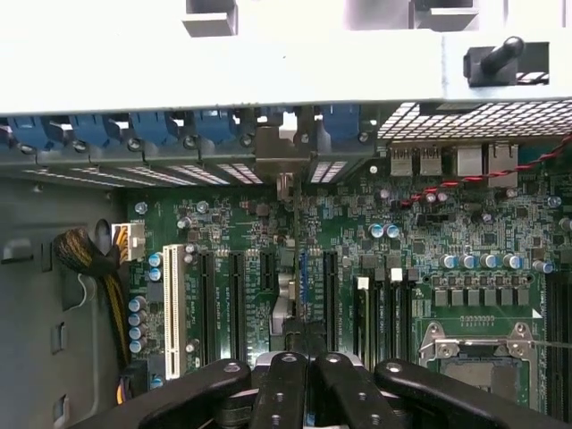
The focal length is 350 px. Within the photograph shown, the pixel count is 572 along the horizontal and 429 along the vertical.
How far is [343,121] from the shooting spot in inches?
4.39

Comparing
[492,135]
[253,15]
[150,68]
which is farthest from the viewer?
[253,15]

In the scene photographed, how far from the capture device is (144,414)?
7.9 centimetres

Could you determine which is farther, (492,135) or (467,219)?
(467,219)

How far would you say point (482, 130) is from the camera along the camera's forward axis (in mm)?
177

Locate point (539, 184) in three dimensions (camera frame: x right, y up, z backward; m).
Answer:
(0.165, 0.022, -0.226)

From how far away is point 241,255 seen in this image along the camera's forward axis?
0.745ft

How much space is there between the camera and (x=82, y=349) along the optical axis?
199 millimetres

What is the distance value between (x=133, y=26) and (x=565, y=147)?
0.297 metres

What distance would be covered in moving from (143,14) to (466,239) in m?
0.276

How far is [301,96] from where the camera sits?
3.24 inches

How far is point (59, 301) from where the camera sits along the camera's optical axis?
180mm

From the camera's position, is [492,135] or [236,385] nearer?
[236,385]

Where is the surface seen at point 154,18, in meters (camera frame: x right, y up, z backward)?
(-0.095, 0.146, -0.253)

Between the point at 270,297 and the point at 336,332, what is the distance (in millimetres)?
48

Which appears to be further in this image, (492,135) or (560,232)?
(560,232)

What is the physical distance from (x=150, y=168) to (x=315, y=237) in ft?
0.393

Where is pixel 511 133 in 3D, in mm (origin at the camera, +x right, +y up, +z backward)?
(120, 45, -184)

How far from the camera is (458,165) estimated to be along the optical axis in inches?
7.89

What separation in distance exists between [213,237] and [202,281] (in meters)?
0.029

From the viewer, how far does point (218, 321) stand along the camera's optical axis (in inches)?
9.20

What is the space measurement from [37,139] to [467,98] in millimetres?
131

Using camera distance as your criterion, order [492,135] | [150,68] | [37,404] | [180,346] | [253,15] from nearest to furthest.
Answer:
[150,68] → [37,404] → [492,135] → [180,346] → [253,15]
